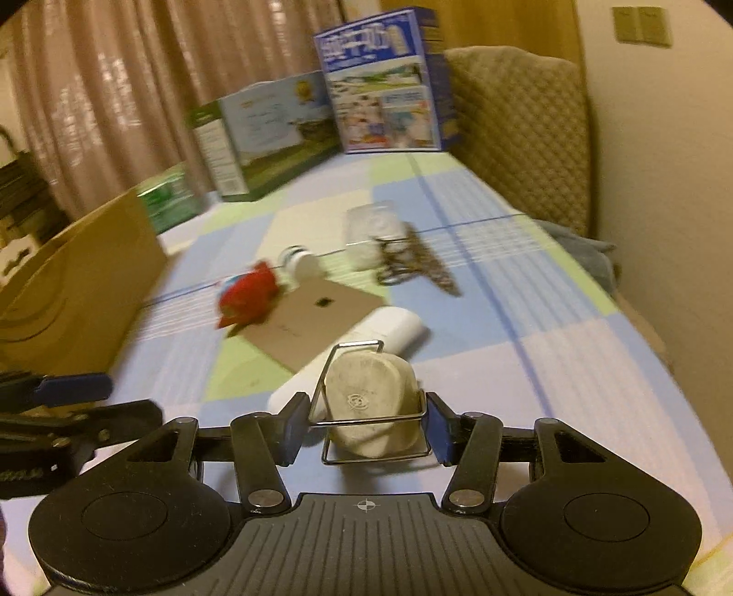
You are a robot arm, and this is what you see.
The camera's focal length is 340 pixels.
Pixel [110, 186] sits 1357 millimetres from the camera.
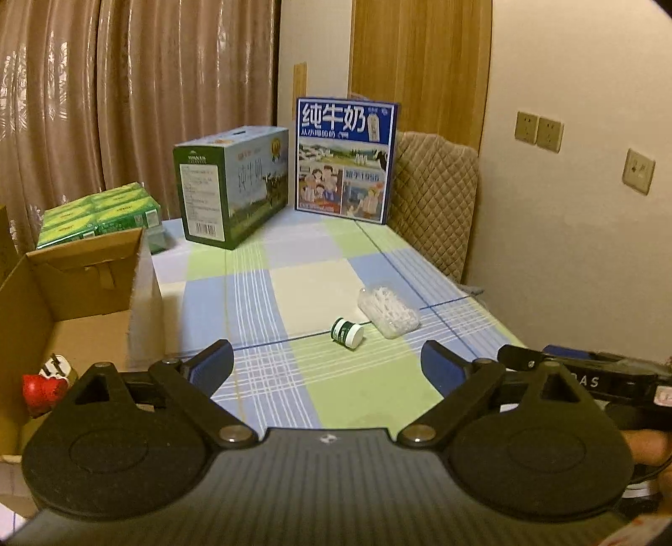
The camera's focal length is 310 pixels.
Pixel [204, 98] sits 1235 millimetres from the camera.
